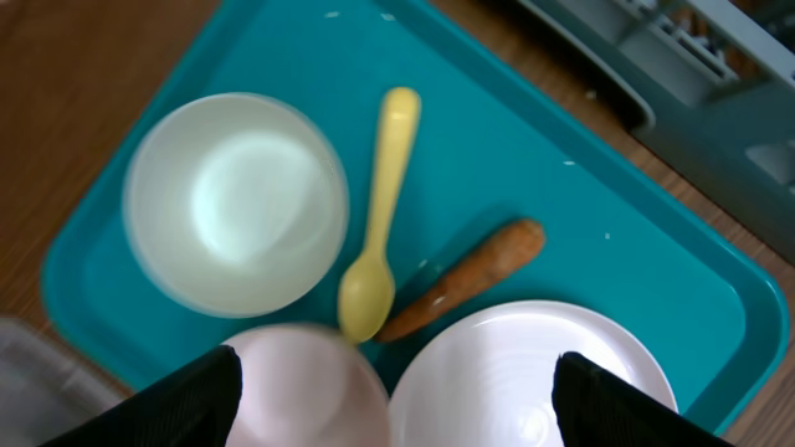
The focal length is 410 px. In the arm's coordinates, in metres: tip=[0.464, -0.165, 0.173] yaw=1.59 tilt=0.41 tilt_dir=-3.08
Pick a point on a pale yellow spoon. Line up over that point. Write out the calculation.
Pale yellow spoon: pixel (368, 283)
Spot straight below the gripper: (402, 264)
Offset right in the image ≈ -0.021 m
Offset up in the image ≈ -0.011 m
Image right, in the arm's axes = (cos(yaw), sin(yaw)) = (cos(1.59), sin(1.59)) = (-0.019, 1.000)
Image up, in the arm's axes = (-sin(yaw), cos(yaw)) = (-1.000, -0.019)
Move = offset right · image right + offset up · image up = -0.021 · (-0.019, 1.000) + (-0.011) · (-1.000, -0.019) = (0.011, -0.021) m
New position = tip + move = (0.464, -0.165) + (0.011, -0.021) = (0.475, -0.186) m
Distance to move = √(0.011² + (-0.021)²) = 0.024 m
Lined up before the move (within 0.02 m)? 0.024 ≥ 0.02, so no
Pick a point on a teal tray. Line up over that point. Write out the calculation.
Teal tray: pixel (509, 162)
Spot straight below the gripper: (402, 264)
Offset right in the image ≈ 0.069 m
Offset up in the image ≈ 0.068 m
Image right, in the arm's axes = (cos(yaw), sin(yaw)) = (cos(1.59), sin(1.59)) = (-0.019, 1.000)
Image up, in the arm's axes = (-sin(yaw), cos(yaw)) = (-1.000, -0.019)
Move = offset right · image right + offset up · image up = 0.069 · (-0.019, 1.000) + 0.068 · (-1.000, -0.019) = (-0.069, 0.068) m
New position = tip + move = (0.464, -0.165) + (-0.069, 0.068) = (0.395, -0.097) m
Distance to move = √((-0.069)² + 0.068²) = 0.097 m
Lined up before the move (within 0.02 m)? 0.097 ≥ 0.02, so no
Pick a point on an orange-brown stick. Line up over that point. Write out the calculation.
Orange-brown stick: pixel (512, 247)
Spot straight below the gripper: (402, 264)
Offset right in the image ≈ 0.065 m
Offset up in the image ≈ 0.015 m
Image right, in the arm's axes = (cos(yaw), sin(yaw)) = (cos(1.59), sin(1.59)) = (-0.019, 1.000)
Image up, in the arm's axes = (-sin(yaw), cos(yaw)) = (-1.000, -0.019)
Move = offset right · image right + offset up · image up = 0.065 · (-0.019, 1.000) + 0.015 · (-1.000, -0.019) = (-0.016, 0.065) m
New position = tip + move = (0.464, -0.165) + (-0.016, 0.065) = (0.448, -0.100) m
Distance to move = √((-0.016)² + 0.065²) = 0.067 m
Lined up before the move (within 0.02 m)? 0.067 ≥ 0.02, so no
